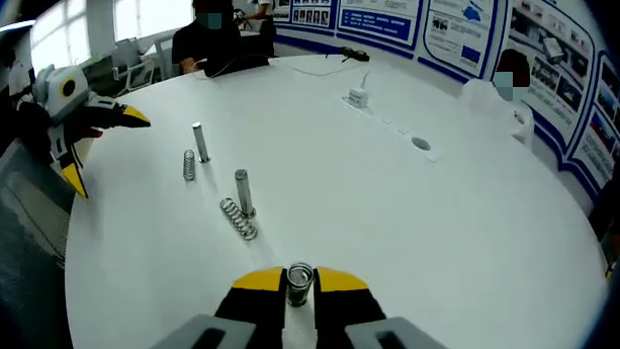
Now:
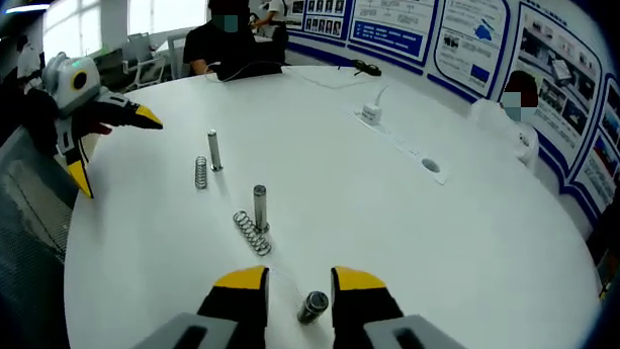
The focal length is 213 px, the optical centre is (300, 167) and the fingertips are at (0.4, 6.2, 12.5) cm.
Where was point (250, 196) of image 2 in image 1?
[233, 182]
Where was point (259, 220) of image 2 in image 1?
[244, 205]
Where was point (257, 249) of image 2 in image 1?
[243, 234]
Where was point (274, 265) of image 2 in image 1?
[261, 248]
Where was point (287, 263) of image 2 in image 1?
[273, 245]
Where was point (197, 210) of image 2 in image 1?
[188, 203]
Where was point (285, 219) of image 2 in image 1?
[272, 205]
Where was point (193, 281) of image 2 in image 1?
[192, 277]
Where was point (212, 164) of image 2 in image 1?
[200, 156]
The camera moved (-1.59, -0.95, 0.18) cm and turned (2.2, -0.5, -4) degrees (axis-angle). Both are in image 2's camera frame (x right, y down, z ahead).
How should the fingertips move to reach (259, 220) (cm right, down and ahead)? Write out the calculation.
In image 1: (244, 205)
Lens distortion: small
With the camera's turn undone = (244, 205) rotated by (-2.2, 0.5, 4) degrees = (243, 209)
Parallax in x = 243 − 259 = -16 px
Pixels from centre = 243 − 300 = -57 px
Depth = (focal length × move right − pixels from centre × move ahead) / parallax = (213 × (-1.59) − (-57) × 0.18) / (-16) = (-338.67 − (-10.26)) / (-16) = -328.41 / (-16) = 20.5 cm
Right of the camera ≈ -4.1 cm
Down from the camera ≈ 5.2 cm
Offset = (right, down, depth) − fingertips = (-4.1, 5.2, 20.5) − (0.4, 6.2, 12.5) = (-4.5, -1.0, 8.0) cm
Is that point where the fingertips would close? no
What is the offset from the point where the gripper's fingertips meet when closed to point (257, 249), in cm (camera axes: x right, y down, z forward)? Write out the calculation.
In image 1: (243, 234)
Lens distortion: small
With the camera's turn undone = (243, 234) rotated by (-2.2, 0.5, 4) degrees = (239, 239)
Parallax in x = 239 − 257 = -18 px
Pixels from centre = 239 − 300 = -61 px
Depth = (focal length × move right − pixels from centre × move ahead) / parallax = (213 × (-1.59) − (-61) × 0.18) / (-18) = (-338.67 − (-10.98)) / (-18) = -327.69 / (-18) = 18.2 cm
Right of the camera ≈ -4.0 cm
Down from the camera ≈ 7.5 cm
Offset = (right, down, depth) − fingertips = (-4.0, 7.5, 18.2) − (0.4, 6.2, 12.5) = (-4.4, 1.3, 5.7) cm
Is that point where the fingertips would close? no
